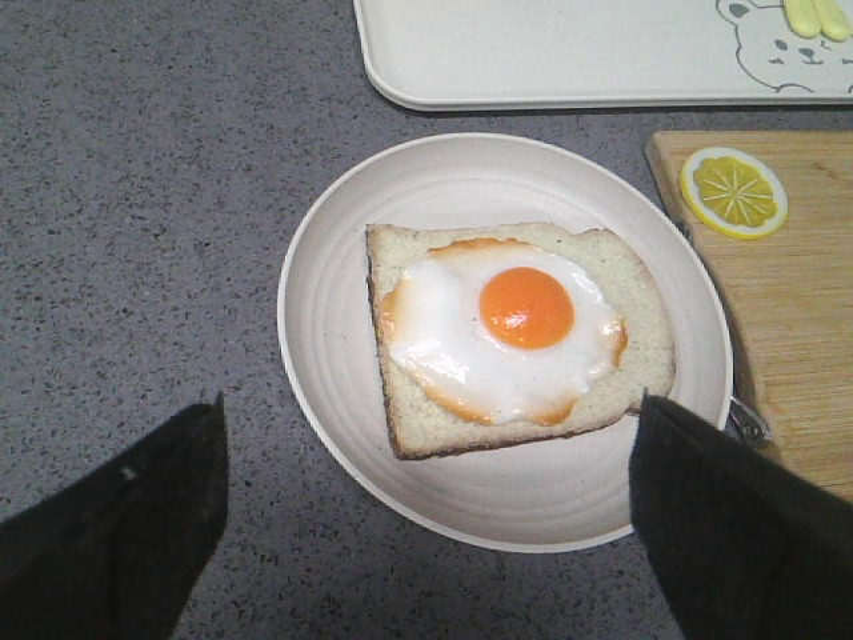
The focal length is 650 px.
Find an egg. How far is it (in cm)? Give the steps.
Position in the image: (501, 326)
Edge pixels: (428, 255), (575, 402)
Apparent size = √((575 - 428)² + (402 - 255)²) = 208 px
Actual size ≈ 9.0 cm
Distance = focal length · actual size / apparent size = 650 · 9.0 / 208 = 28.1 cm
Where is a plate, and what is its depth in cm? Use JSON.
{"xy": [540, 496], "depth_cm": 26.8}
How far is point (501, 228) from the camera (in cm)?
31.4
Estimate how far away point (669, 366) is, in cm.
29.3
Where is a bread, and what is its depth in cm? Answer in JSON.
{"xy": [424, 430], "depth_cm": 26.2}
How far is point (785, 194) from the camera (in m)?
0.358
